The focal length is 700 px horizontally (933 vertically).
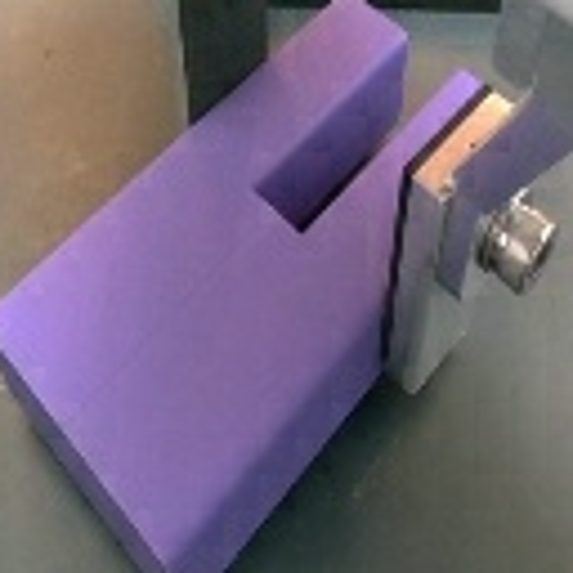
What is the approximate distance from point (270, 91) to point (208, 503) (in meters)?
0.078

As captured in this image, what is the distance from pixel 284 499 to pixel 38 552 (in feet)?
0.153

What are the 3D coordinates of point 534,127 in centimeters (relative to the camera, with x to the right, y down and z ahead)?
(3.6, -1.7, 10.2)

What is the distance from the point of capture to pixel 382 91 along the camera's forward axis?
17.3 centimetres

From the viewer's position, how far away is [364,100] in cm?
16.8

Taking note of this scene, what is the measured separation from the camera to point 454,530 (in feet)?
0.419

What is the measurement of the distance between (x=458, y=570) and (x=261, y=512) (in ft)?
0.120

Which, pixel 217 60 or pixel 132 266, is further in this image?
pixel 217 60

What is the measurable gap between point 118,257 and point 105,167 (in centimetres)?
4.4

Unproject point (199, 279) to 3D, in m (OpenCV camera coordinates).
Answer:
(-0.017, -0.001, 0.135)

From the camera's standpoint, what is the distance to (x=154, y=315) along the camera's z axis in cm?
13.1

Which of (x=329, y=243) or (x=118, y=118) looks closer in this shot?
(x=329, y=243)

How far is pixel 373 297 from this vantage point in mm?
134

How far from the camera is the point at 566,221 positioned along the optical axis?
16.5 cm

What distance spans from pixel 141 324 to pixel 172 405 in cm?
1.5

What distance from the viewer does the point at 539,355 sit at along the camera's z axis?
146mm

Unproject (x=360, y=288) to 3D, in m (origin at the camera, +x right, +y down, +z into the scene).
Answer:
(0.014, 0.001, 0.134)

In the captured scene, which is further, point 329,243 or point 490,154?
point 329,243

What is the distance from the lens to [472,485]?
132mm

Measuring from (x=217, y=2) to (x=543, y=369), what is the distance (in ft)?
0.294

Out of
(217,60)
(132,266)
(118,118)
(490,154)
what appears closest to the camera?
(490,154)

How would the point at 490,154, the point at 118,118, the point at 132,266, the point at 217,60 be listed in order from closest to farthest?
the point at 490,154
the point at 132,266
the point at 217,60
the point at 118,118

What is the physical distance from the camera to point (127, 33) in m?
0.203
